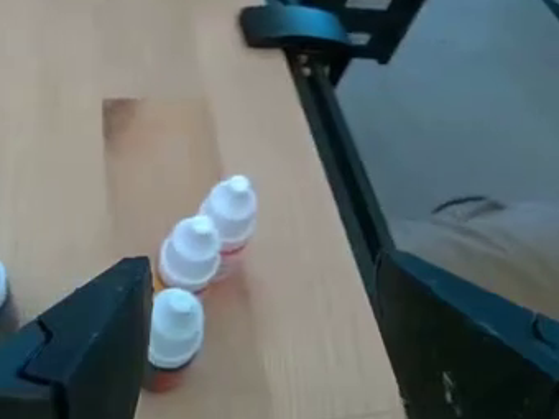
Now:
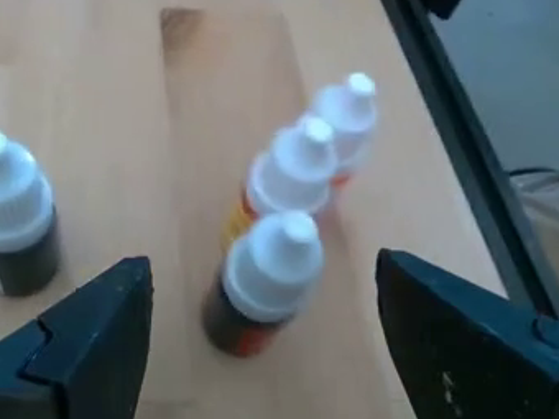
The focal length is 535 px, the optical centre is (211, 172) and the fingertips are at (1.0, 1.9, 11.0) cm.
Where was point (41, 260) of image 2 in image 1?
[0, 326]
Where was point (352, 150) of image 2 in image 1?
[241, 229]
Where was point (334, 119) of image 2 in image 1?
[221, 211]
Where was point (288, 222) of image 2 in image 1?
[173, 298]
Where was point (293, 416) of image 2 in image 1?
out of view
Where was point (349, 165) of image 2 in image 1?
[241, 240]
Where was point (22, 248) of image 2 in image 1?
out of view
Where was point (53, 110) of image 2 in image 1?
[11, 196]
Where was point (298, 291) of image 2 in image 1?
[191, 344]
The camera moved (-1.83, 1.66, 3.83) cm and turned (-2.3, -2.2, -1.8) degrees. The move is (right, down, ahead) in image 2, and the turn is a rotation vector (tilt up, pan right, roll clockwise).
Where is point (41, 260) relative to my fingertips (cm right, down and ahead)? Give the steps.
Same point in image 1: (0, 326)
Lens distortion: small
Without the rotation = (0, 326) rotated by (2.3, 2.2, 1.8) degrees = (21, 295)
Parallax in y = 295 − 260 = 35 px
Pixels from centre = 295 − 172 = 123 px
Depth = (focal length × move down − pixels from centre × move ahead) ÷ parallax = (535 × 1.66 − 123 × 3.83) ÷ 35 = (888.1 − 471.09) ÷ 35 = 417.01 ÷ 35 = 11.9 cm
Right of the camera = (x − centre x) × depth ÷ focal length = (41 − 211) × 11.9 ÷ 535 = -3.8 cm
Down from the camera = (y − centre y) × depth ÷ focal length = (260 − 172) × 11.9 ÷ 535 = 2.0 cm
Offset = (right, down, depth) − fingertips = (-3.8, 2.0, 11.9) − (1.0, 1.9, 11.0) = (-4.8, 0.1, 0.9) cm
Would closing now pinch that exact spot? maybe
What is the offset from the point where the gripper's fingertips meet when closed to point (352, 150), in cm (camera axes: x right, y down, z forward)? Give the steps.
Same point in image 1: (241, 229)
Lens distortion: small
Without the rotation = (241, 229) rotated by (2.3, 2.2, 1.8) degrees = (260, 209)
Parallax in x = 260 − 352 = -92 px
Pixels from centre = 260 − 211 = 49 px
Depth = (focal length × move right − pixels from centre × move ahead) ÷ parallax = (535 × (-1.83) − 49 × 3.83) ÷ (-92) = (-979.05 − 187.67) ÷ (-92) = -1166.72 ÷ (-92) = 12.7 cm
Right of the camera = (x − centre x) × depth ÷ focal length = (352 − 211) × 12.7 ÷ 535 = 3.3 cm
Down from the camera = (y − centre y) × depth ÷ focal length = (150 − 172) × 12.7 ÷ 535 = -0.5 cm
Offset = (right, down, depth) − fingertips = (3.3, -0.5, 12.7) − (1.0, 1.9, 11.0) = (2.3, -2.4, 1.7) cm
Would closing now pinch that exact spot? no
